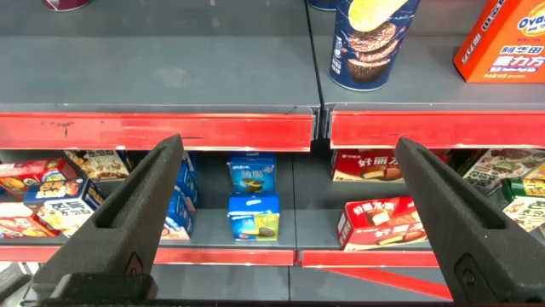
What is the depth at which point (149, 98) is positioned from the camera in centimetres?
30.5

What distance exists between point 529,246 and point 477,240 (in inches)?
0.44

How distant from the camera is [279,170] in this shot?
0.754m

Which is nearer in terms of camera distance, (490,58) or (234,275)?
(490,58)

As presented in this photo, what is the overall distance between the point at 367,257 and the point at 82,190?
600 mm

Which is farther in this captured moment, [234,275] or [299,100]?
[234,275]

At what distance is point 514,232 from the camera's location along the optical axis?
75mm

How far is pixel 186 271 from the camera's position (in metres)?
0.833

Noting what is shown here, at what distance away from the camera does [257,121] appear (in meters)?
0.305

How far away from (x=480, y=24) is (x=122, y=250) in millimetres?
373

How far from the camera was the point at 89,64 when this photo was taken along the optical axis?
1.118ft

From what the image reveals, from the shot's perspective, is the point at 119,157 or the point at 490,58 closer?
the point at 490,58

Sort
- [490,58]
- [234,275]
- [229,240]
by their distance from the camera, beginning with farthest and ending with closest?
1. [234,275]
2. [229,240]
3. [490,58]

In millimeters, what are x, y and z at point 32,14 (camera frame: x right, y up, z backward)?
(-354, 203, -410)

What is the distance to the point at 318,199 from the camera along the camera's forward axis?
704 millimetres

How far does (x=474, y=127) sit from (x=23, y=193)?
2.732 feet

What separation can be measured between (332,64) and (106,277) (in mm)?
314

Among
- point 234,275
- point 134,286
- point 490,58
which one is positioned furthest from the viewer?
point 234,275

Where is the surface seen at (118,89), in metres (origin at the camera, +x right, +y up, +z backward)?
(-0.172, 0.071, -0.313)

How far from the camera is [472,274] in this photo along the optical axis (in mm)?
77

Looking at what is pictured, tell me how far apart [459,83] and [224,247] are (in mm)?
531

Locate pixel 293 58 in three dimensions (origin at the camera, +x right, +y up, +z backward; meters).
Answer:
(0.028, 0.121, -0.358)

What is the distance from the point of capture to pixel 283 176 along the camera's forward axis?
74.6 centimetres
